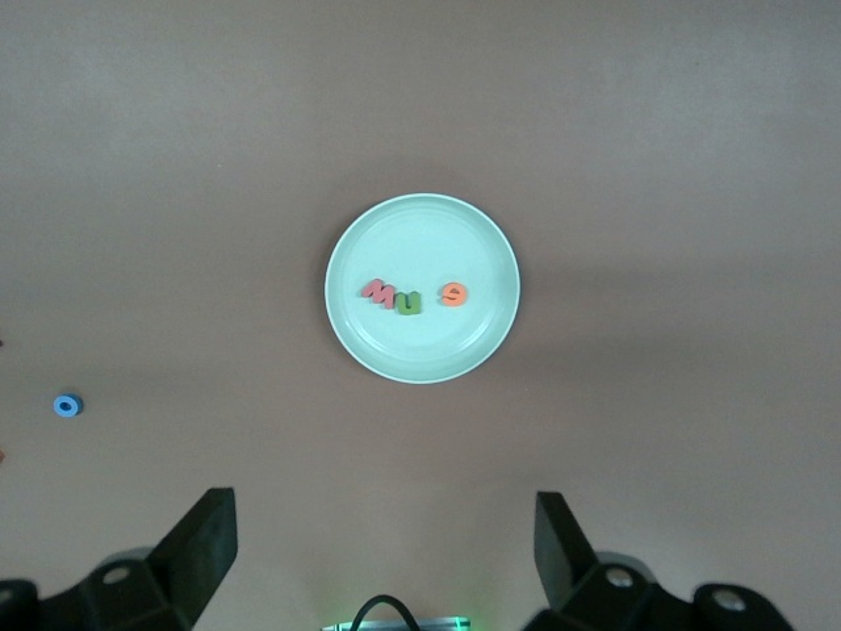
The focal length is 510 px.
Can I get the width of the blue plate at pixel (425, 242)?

19.8 cm

